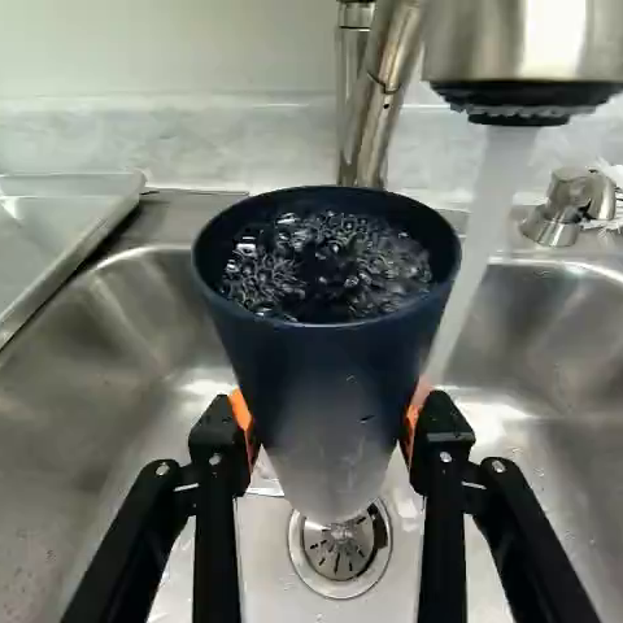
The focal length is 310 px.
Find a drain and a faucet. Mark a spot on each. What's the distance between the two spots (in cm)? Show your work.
Drain: pixel (339, 558), depth ≈ 32.3 cm
Faucet: pixel (536, 64), depth ≈ 6.3 cm
Gap across the image ≈ 30.3 cm
Depth gap = 32.3 - 6.3 = 26.0 cm
Straight-line distance = sqrt(gap across the image^2 + depth gap^2) = sqrt(30.3^2 + 26.0^2) = 39.9 cm
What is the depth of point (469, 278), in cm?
11.3
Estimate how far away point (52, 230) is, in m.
0.334
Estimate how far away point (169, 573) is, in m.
0.310
